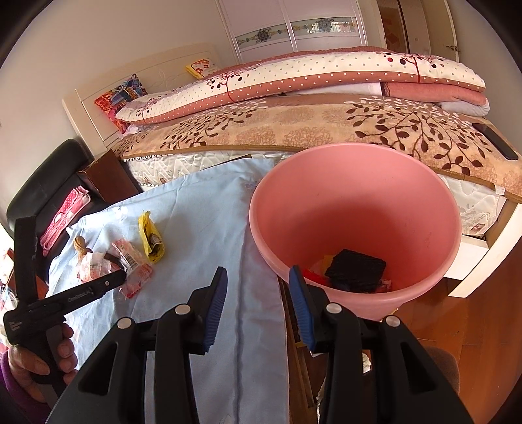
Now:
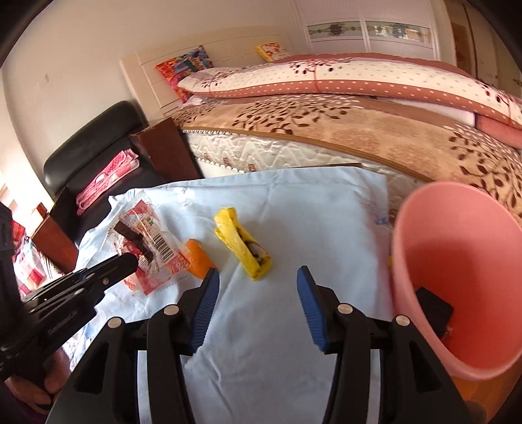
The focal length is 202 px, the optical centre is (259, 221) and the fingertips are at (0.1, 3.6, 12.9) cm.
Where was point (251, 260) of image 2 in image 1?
[148, 247]
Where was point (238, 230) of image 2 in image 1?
[145, 227]
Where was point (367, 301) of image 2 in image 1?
[236, 257]
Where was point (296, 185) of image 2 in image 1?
[195, 184]
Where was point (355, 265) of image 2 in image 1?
[230, 231]
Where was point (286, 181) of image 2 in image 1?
[189, 183]
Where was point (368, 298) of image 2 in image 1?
[237, 254]
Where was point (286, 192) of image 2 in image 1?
[188, 191]
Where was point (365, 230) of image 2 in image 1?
[241, 203]
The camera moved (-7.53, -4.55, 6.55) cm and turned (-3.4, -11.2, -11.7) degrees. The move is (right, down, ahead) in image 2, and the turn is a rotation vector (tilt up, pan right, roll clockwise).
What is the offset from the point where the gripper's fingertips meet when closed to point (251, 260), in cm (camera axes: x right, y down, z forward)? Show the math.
Same point in image 1: (148, 247)
Lens distortion: too large to triangulate
Depth ≈ 18.6 cm
Right of the camera = (x − centre x) × depth ÷ focal length = (251 − 259) × 18.6 ÷ 202 = -0.7 cm
Down from the camera = (y − centre y) × depth ÷ focal length = (260 − 221) × 18.6 ÷ 202 = 3.6 cm
Offset = (right, down, depth) − fingertips = (-0.7, 3.6, 18.6) − (0.1, 3.6, 12.9) = (-0.8, 0.0, 5.7) cm
Is that point where the fingertips would close? no
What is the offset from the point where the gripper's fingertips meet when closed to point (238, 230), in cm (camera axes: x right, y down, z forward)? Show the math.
Same point in image 1: (145, 227)
Lens distortion: too large to triangulate
Depth ≈ 21.0 cm
Right of the camera = (x − centre x) × depth ÷ focal length = (238 − 259) × 21.0 ÷ 202 = -2.2 cm
Down from the camera = (y − centre y) × depth ÷ focal length = (230 − 221) × 21.0 ÷ 202 = 0.9 cm
Offset = (right, down, depth) − fingertips = (-2.2, 0.9, 21.0) − (0.1, 3.6, 12.9) = (-2.3, -2.7, 8.1) cm
Is that point where the fingertips would close? no
